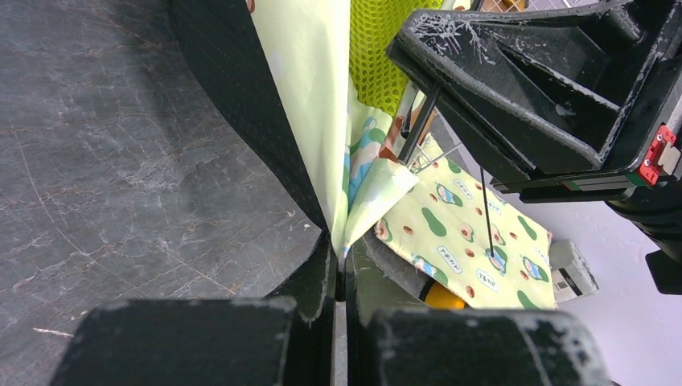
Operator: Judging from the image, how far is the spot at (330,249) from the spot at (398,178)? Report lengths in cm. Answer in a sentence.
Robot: The straight-line distance between the spot at (330,249) and the spot at (398,178) is 3.3 cm.
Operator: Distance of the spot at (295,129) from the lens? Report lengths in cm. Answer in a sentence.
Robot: Along the camera's viewing axis, the spot at (295,129) is 12.8 cm out.
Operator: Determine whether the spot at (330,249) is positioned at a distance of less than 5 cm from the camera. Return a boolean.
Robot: False
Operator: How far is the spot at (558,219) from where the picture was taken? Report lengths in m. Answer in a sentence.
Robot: The spot at (558,219) lies at roughly 0.725 m from the camera.
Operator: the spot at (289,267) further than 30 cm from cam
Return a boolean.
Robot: True
